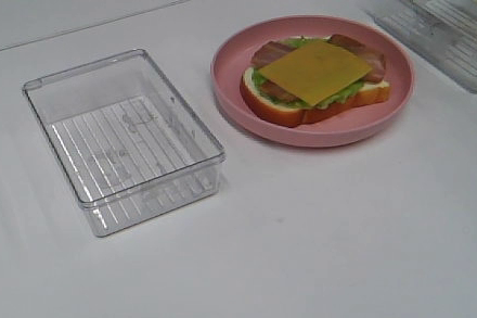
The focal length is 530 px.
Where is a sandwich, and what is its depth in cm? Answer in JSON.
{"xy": [303, 80], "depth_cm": 54.7}
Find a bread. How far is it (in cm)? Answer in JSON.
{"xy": [374, 92], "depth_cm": 55.2}
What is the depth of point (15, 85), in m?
0.62
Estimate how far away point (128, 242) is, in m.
0.46
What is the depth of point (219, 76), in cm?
58.6
